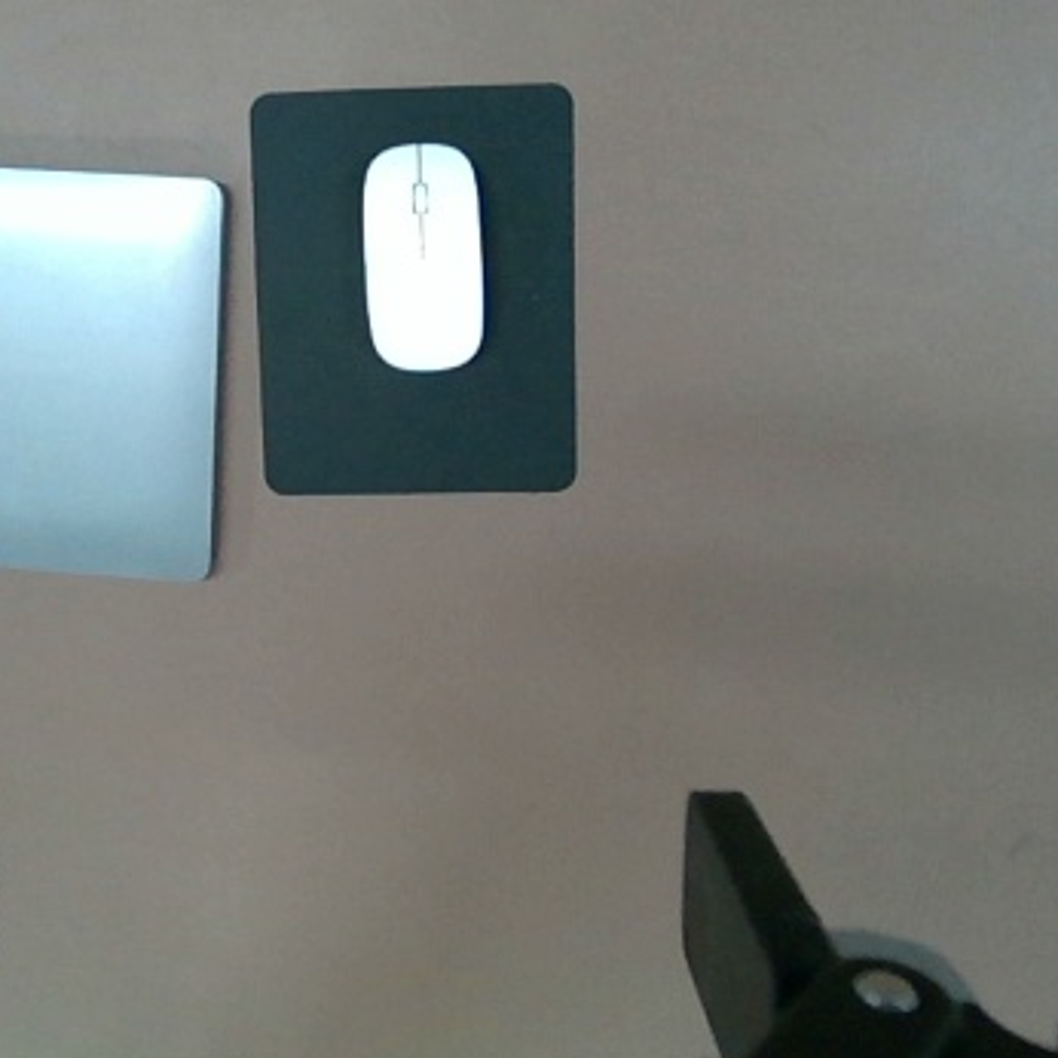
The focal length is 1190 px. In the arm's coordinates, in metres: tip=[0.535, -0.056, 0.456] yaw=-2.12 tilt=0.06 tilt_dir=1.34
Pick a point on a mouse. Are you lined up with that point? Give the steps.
Mouse: pixel (417, 206)
Where the gripper would land: (438, 430)
Error right in the image ≈ -0.008 m
Error up in the image ≈ 0.114 m
Image right, in the arm's axes = (cos(yaw), sin(yaw)) = (cos(-2.12), sin(-2.12)) = (-0.522, -0.853)
Image up, in the arm's axes = (-sin(yaw), cos(yaw)) = (0.853, -0.522)
Move = error right × image right + error up × image up = -0.008 × (-0.522, -0.853) + 0.114 × (0.853, -0.522) = (0.101, -0.053) m
Goal = tip + move = (0.535, -0.056) + (0.101, -0.053) = (0.636, -0.109) m
Distance to move = √(0.101² + (-0.053)²) = 0.114 m
Lined up (within 0.02 m)? 0.114 ≥ 0.02, so no
